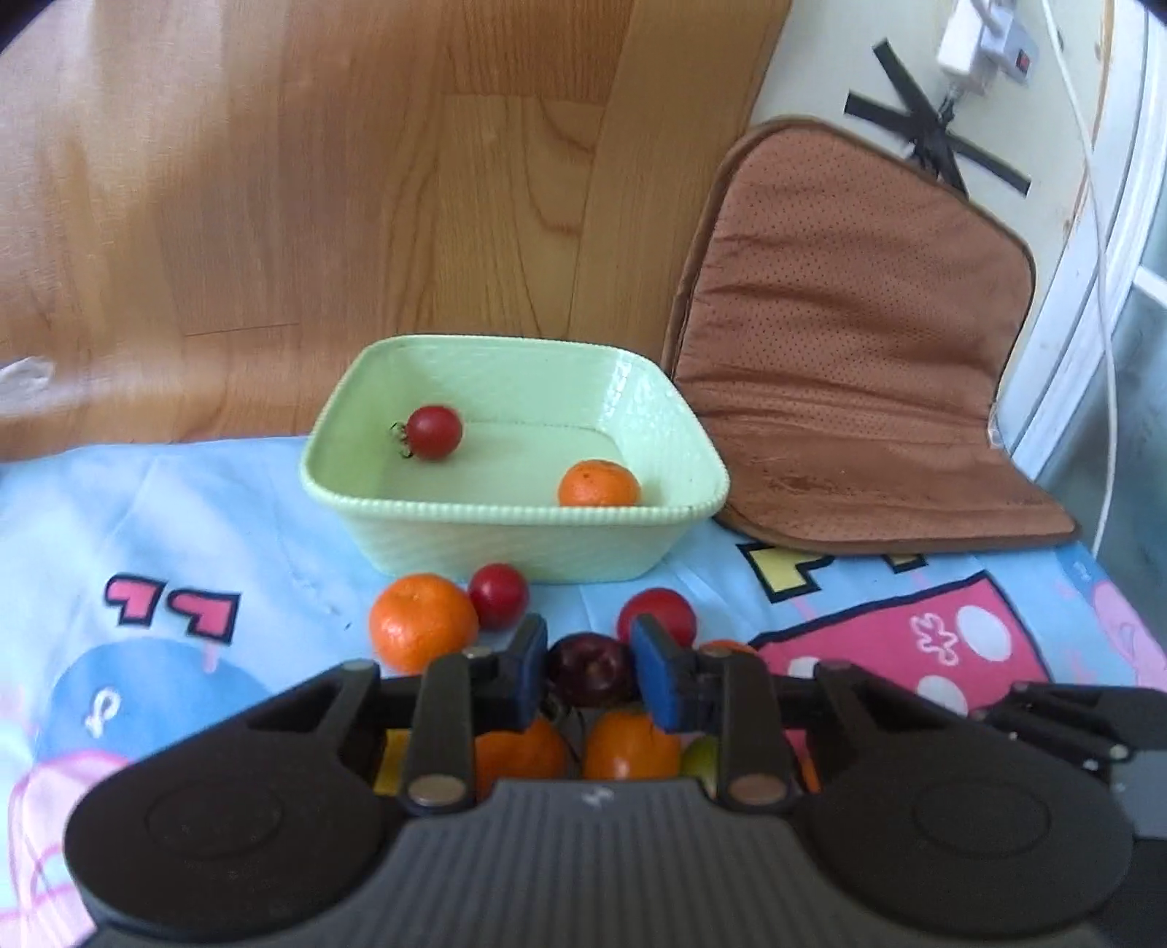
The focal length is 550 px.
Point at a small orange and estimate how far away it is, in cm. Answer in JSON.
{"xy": [599, 485], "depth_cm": 23.2}
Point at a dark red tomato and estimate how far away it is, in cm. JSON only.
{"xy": [591, 674], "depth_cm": 14.1}
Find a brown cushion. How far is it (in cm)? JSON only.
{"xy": [861, 350], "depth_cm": 37.2}
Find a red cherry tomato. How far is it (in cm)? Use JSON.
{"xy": [435, 432], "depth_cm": 26.9}
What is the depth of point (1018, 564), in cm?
28.2
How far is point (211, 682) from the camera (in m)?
0.15
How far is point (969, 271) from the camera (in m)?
0.34
